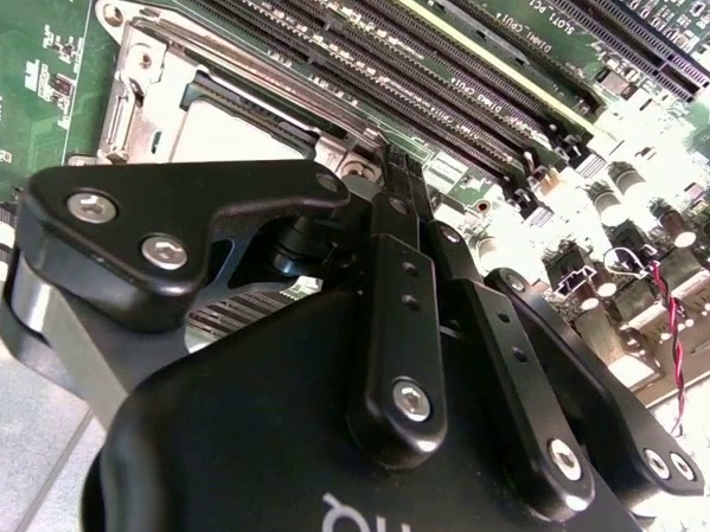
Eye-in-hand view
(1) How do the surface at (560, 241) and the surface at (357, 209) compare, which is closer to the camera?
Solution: The surface at (357, 209) is the nearer one.
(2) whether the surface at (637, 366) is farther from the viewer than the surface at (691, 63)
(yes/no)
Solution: Yes
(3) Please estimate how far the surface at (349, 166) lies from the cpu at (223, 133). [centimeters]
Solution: Close to 4.0 centimetres.
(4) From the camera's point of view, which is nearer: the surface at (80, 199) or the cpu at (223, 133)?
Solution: Pretty sure it's the surface at (80, 199).
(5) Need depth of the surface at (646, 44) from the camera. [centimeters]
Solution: 11.8 centimetres.
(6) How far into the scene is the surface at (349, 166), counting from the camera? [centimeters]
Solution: About 15.0 centimetres from the camera.
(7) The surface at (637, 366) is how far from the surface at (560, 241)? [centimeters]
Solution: About 5.2 centimetres.
